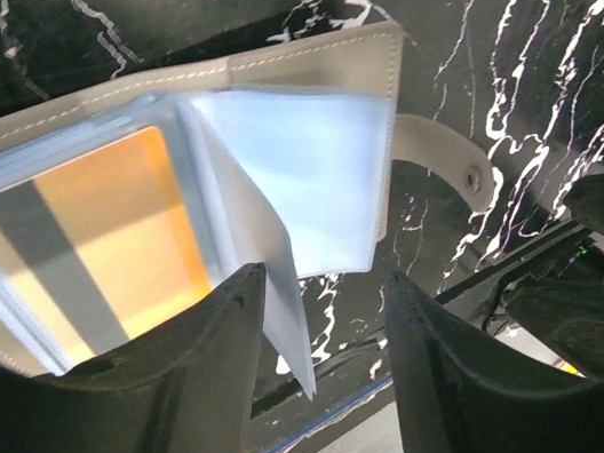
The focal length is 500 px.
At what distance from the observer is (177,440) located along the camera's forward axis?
0.236 ft

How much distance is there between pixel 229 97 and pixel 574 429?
13.2cm

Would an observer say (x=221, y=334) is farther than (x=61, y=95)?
No

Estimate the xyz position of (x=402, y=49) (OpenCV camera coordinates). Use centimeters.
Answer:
(3.9, -6.9, 18.9)

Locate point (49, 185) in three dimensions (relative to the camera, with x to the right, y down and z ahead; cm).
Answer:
(-6.7, -1.1, 13.4)

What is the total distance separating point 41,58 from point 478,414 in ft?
0.420

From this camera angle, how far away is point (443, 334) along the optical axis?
90mm

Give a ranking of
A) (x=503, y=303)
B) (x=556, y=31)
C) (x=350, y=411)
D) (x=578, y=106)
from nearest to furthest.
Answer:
(x=556, y=31) → (x=578, y=106) → (x=350, y=411) → (x=503, y=303)

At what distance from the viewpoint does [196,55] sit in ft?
0.485

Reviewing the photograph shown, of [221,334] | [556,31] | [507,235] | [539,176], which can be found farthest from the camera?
[507,235]

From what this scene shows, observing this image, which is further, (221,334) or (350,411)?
(350,411)

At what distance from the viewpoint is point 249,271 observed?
0.456 ft

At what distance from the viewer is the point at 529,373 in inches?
2.70

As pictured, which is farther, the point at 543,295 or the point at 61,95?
the point at 61,95

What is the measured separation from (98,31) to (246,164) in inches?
2.32

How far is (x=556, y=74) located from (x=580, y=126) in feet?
0.245

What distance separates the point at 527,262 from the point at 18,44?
1.341 ft

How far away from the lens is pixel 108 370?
0.073m

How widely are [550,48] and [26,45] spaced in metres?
0.232

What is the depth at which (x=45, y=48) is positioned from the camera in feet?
0.412

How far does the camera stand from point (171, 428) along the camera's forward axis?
0.069m

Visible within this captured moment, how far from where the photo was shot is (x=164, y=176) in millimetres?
153

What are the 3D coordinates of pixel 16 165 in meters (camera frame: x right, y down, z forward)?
(-0.073, -0.016, 0.130)
